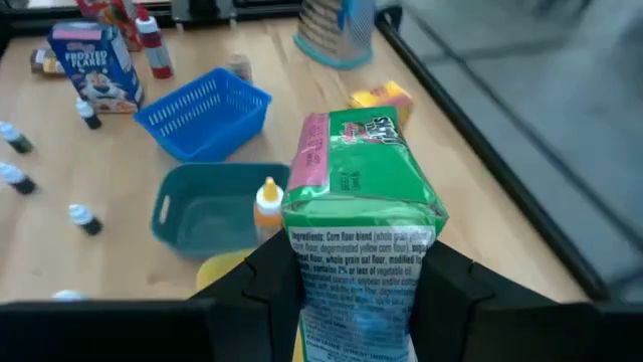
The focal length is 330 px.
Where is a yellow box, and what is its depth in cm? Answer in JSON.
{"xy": [387, 95], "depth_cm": 38.1}
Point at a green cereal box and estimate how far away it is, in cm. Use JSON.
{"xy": [365, 212], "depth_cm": 7.8}
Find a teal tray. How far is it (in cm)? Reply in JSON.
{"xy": [202, 214], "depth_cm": 40.3}
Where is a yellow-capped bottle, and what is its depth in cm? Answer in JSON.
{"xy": [268, 221], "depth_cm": 32.1}
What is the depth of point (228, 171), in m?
0.39
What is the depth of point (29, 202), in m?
0.40
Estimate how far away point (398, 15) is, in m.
0.74
